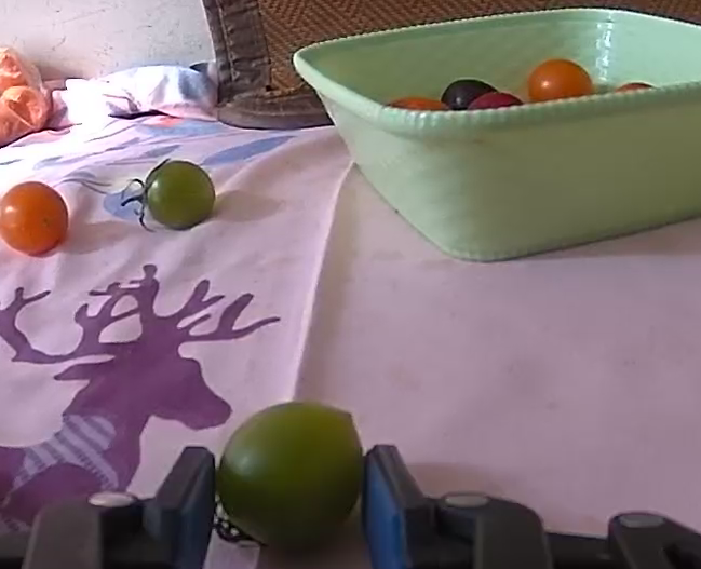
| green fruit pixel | (292, 473) |
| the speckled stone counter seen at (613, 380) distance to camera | Not in view |
